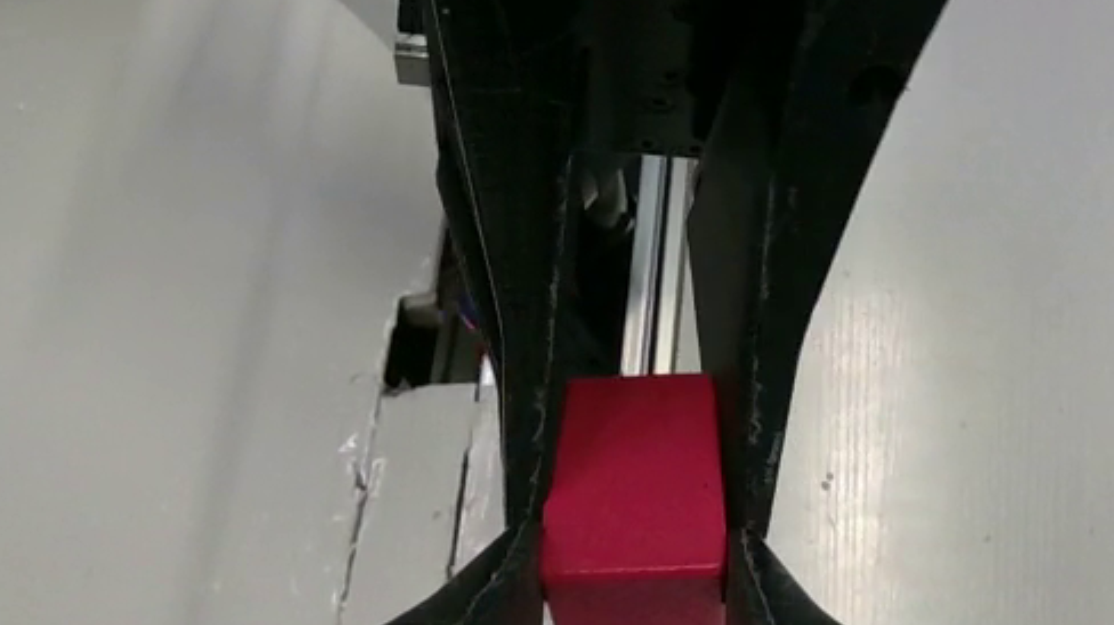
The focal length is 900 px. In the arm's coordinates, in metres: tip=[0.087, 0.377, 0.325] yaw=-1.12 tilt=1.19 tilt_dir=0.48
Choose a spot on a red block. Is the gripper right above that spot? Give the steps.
Red block: at (635, 505)
Spot straight below the gripper: (633, 546)
Offset right in the picture ≈ 0.001 m
Offset up in the picture ≈ 0.006 m
Picture right, in the arm's axes = (cos(yaw), sin(yaw)) = (cos(-1.12), sin(-1.12)) = (0.436, -0.900)
Picture up, in the arm's axes = (-sin(yaw), cos(yaw)) = (0.900, 0.436)
Move = offset right × picture right + offset up × picture up = 0.001 × (0.436, -0.900) + 0.006 × (0.900, 0.436) = (0.006, 0.002) m
Target = tip + move = (0.087, 0.377) + (0.006, 0.002) = (0.093, 0.379) m
Distance to move = √(0.006² + 0.002²) = 0.006 m
Lined up (within 0.02 m)? 0.006 < 0.02, so yes
